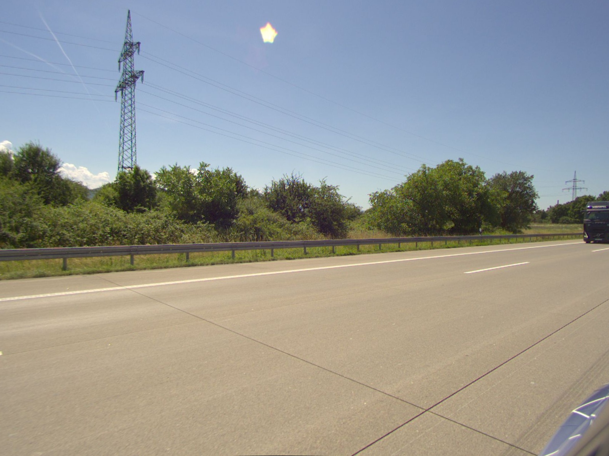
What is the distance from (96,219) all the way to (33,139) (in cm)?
1397

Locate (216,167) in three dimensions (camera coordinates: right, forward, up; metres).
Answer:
(-7.18, 30.11, 4.68)

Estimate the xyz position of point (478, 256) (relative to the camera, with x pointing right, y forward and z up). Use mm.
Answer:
(8091, 18194, -1267)

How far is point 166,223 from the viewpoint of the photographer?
22.4 meters

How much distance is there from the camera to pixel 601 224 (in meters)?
36.5

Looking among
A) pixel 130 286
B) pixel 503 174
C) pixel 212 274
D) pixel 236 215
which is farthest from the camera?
pixel 503 174

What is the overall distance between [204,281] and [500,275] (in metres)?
8.42

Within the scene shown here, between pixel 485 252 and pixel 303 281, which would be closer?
pixel 303 281

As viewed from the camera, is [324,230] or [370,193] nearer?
[324,230]

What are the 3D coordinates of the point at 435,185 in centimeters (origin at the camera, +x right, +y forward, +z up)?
(1466, 4350, 466)

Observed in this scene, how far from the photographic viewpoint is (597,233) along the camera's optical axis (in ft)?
120

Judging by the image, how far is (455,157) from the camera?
1698 inches

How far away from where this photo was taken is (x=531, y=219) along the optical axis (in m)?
69.7

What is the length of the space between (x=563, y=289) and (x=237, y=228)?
18.5m

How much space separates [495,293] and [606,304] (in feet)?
6.00

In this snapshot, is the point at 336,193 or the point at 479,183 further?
the point at 479,183

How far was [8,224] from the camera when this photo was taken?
52.6 ft

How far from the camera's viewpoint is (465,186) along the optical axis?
44417 millimetres

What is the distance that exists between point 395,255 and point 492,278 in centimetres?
717

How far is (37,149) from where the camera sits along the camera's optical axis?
28149 millimetres

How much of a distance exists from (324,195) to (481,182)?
24426 mm

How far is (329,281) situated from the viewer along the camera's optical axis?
32.1 ft

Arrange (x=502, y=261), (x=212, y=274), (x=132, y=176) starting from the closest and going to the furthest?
(x=212, y=274), (x=502, y=261), (x=132, y=176)
